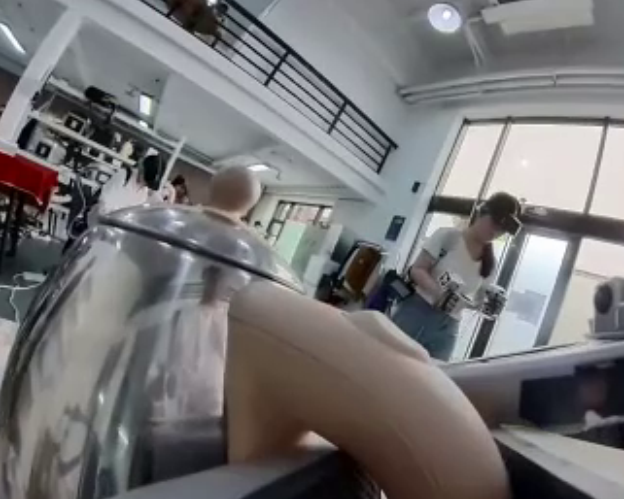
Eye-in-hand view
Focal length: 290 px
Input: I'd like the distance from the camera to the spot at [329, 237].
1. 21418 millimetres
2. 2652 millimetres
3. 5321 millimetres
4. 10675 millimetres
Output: 3
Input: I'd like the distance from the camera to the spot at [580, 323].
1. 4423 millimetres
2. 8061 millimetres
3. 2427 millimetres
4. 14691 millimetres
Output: 3
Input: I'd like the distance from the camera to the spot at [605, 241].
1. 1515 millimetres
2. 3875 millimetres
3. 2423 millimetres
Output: 3
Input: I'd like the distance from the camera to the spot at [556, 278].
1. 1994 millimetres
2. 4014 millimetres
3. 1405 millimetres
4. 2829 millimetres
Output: 4
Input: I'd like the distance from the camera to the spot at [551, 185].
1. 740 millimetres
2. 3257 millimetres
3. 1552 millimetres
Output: 2
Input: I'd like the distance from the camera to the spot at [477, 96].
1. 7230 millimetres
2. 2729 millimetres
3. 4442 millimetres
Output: 3
